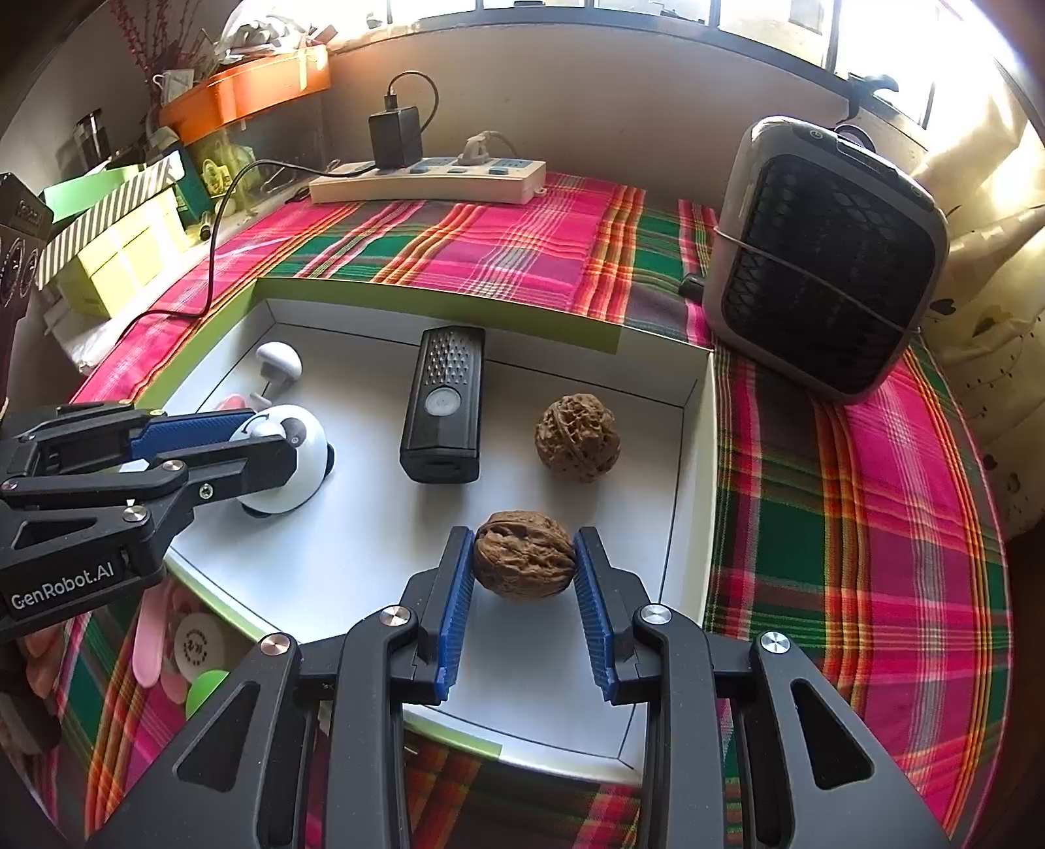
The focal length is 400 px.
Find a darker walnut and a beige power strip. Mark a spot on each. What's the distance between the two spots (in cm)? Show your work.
Darker walnut: pixel (524, 552), depth ≈ 10.4 cm
Beige power strip: pixel (437, 178), depth ≈ 30.7 cm
Gap across the image ≈ 27.8 cm
Depth gap = 30.7 − 10.4 = 20.3 cm
Distance = √(gap across the image² + depth gap²) = √(27.8² + 20.3²) = 34.4 cm
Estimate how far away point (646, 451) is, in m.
0.154
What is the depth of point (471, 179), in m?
0.300
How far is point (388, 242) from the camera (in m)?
0.267
